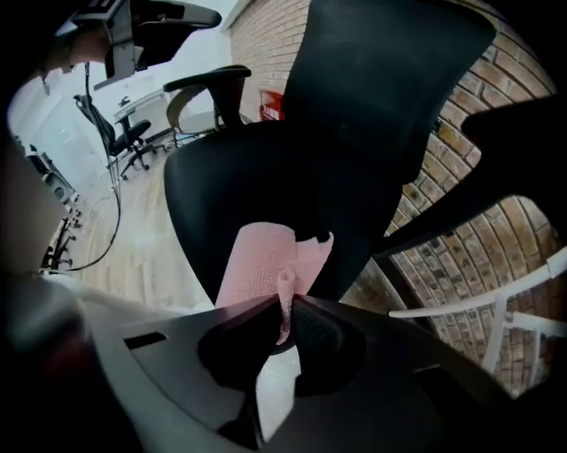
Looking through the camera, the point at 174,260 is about 59.7 centimeters away.
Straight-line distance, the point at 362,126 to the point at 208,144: 40.4 centimeters.
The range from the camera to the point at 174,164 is 25.3 centimeters.
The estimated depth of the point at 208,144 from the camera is 28.2 centimeters.
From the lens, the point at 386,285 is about 57.8 centimeters away.
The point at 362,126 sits 27.5 centimeters from the camera.
